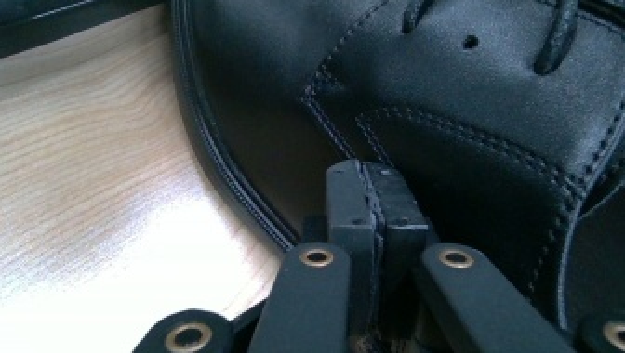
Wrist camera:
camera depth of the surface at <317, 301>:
0.06 meters
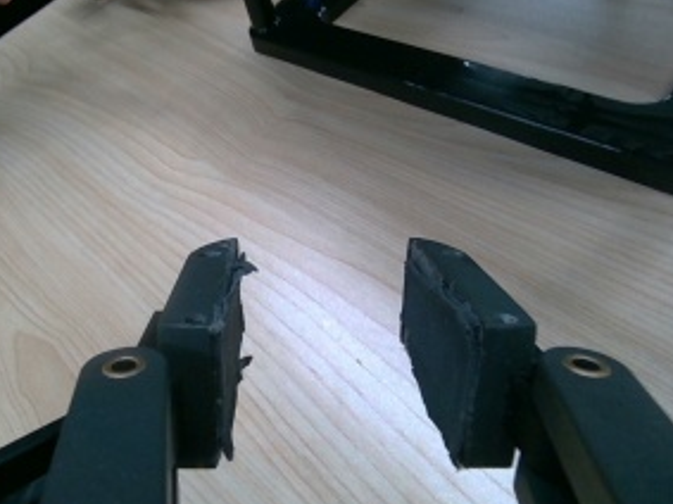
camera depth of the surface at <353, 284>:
0.22 meters
